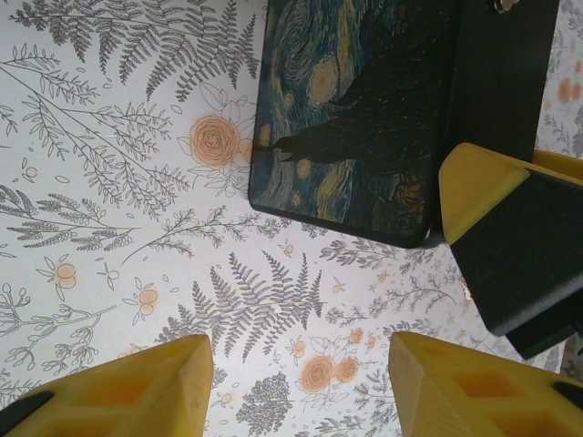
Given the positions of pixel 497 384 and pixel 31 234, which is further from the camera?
pixel 31 234

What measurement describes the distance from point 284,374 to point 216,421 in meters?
0.07

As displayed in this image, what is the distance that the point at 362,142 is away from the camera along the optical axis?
19.5 cm

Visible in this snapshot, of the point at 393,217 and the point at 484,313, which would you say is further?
the point at 393,217

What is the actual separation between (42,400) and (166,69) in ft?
0.79

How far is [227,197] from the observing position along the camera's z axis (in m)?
0.29

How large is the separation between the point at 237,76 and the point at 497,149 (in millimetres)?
196

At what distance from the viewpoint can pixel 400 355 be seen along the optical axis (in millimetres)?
85

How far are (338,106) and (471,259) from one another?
0.414 ft

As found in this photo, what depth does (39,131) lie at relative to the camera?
0.721ft

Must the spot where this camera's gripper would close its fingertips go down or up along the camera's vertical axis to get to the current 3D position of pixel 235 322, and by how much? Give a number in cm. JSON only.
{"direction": "down", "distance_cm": 5.6}

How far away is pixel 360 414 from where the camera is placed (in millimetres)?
406

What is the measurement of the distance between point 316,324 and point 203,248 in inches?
5.64

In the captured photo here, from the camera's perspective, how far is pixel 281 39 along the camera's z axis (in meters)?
0.26

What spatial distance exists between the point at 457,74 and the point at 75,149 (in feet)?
0.75

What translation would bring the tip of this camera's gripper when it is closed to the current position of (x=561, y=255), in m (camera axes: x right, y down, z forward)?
(0.076, -0.024, 0.009)

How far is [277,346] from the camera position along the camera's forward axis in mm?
334

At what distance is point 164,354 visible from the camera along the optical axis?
0.08 m

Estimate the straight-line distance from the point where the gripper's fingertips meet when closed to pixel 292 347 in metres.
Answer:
0.27

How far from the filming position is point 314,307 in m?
0.35

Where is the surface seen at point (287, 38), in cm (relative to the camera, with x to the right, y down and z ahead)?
(-0.5, -13.2, 25.7)

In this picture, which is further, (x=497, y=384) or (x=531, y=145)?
(x=531, y=145)

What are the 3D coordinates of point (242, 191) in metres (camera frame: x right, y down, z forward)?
(-0.043, -0.023, 0.295)

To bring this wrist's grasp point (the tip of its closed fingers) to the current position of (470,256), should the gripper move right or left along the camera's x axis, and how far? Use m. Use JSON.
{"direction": "right", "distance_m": 0.059}

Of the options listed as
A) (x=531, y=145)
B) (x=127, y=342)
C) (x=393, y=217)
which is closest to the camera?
(x=393, y=217)

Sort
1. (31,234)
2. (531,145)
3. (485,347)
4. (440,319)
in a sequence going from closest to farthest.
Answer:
(531,145) < (31,234) < (440,319) < (485,347)

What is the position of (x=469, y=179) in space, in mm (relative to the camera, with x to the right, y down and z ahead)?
(62, -14, 126)
